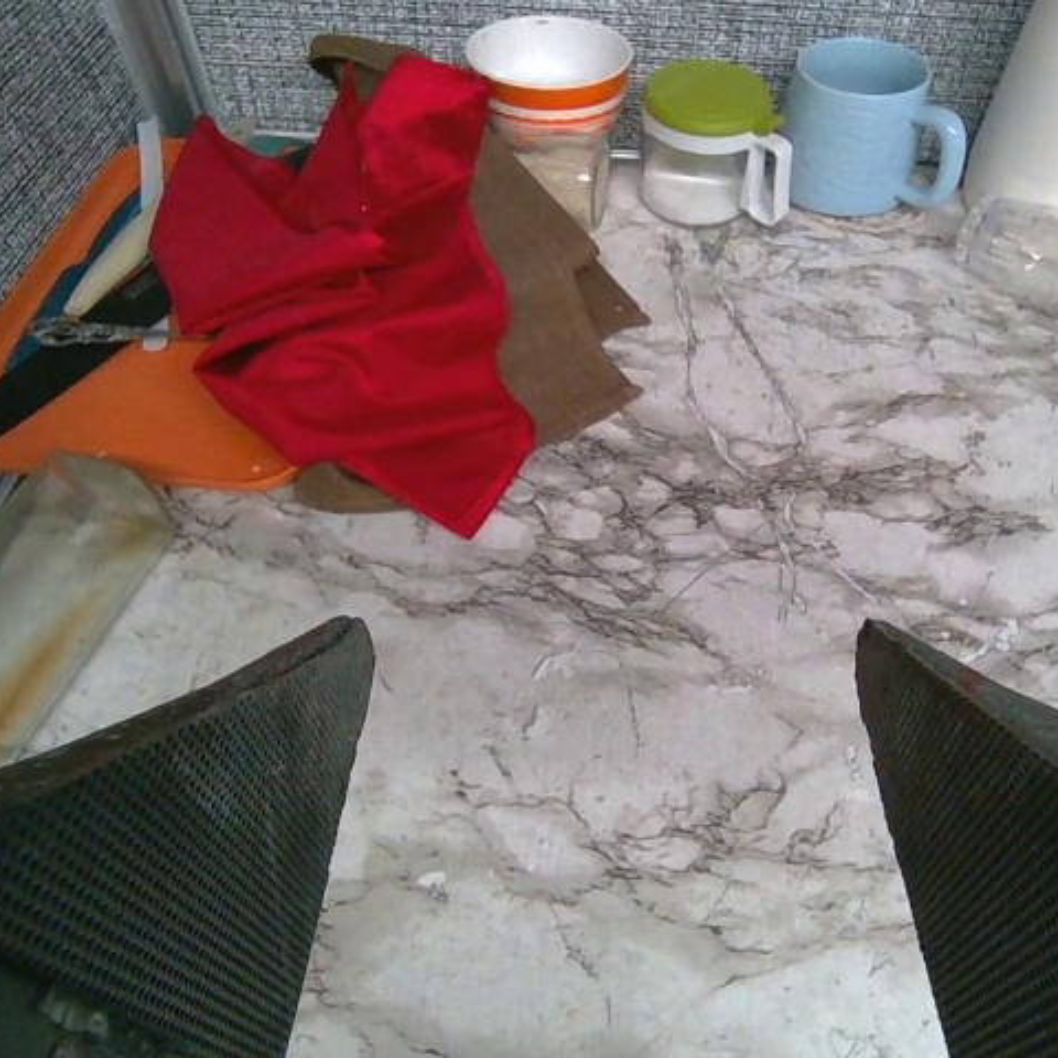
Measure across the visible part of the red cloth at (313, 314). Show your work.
Real span ≈ 17.6 cm
Opposite edges: (189, 332), (503, 288)
Span in the image = √((503 - 189)² + (332 - 288)²) = 317 px
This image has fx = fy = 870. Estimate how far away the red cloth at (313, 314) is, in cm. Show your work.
Depth = focal length · real span / span in the image = 870 · 17.6 / 317 = 48.3 cm
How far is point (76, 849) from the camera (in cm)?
7.0
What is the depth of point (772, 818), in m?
0.37
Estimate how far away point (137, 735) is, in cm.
9.2
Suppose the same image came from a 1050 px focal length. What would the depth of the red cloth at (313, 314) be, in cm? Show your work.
Depth = focal length · real span / span in the image = 1050 · 17.6 / 317 = 58.3 cm
